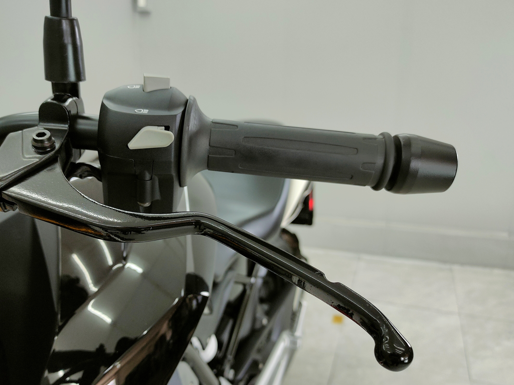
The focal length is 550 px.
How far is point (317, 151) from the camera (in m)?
0.314
